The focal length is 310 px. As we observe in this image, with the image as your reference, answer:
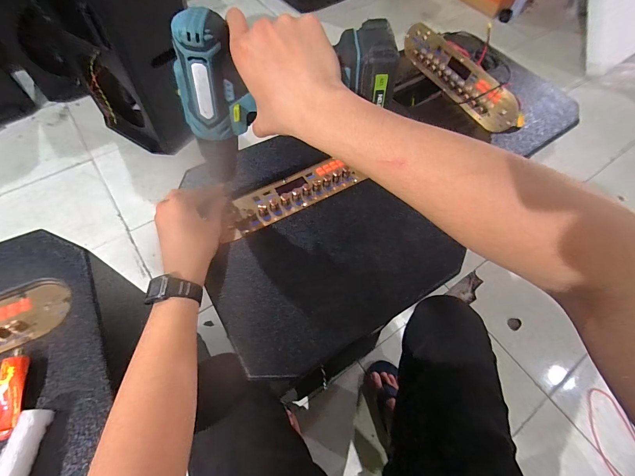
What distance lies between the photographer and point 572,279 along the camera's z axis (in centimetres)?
18.9

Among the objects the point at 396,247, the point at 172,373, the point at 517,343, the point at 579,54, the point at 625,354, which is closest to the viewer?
the point at 625,354

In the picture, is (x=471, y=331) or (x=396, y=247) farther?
(x=471, y=331)

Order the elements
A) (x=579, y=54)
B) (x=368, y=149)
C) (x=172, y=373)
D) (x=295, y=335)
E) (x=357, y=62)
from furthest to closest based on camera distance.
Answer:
1. (x=579, y=54)
2. (x=295, y=335)
3. (x=172, y=373)
4. (x=357, y=62)
5. (x=368, y=149)

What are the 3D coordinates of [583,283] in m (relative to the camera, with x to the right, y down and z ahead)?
(0.157, 0.027, 0.184)

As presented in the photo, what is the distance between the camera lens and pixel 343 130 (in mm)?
244

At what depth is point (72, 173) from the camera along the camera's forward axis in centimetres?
116.3

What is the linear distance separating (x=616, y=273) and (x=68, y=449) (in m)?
0.489

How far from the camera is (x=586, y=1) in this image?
1.513m

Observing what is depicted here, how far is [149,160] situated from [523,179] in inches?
54.45

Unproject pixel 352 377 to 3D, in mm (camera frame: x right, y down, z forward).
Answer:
(102, 406, 908)

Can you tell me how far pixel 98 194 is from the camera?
1.138 m

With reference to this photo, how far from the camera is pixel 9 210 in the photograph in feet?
3.508

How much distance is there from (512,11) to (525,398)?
6.689ft

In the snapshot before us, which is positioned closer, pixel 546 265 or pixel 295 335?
pixel 546 265

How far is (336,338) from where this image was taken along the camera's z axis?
38.6cm

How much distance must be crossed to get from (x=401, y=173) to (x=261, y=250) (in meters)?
0.254

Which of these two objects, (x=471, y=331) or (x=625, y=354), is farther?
(x=471, y=331)

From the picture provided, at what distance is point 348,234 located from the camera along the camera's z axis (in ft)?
1.491

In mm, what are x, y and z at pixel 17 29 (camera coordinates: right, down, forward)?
(-1045, -726, 1085)

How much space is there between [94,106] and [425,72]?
4.295 ft

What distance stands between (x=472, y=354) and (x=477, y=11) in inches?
82.12

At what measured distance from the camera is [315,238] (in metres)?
0.447
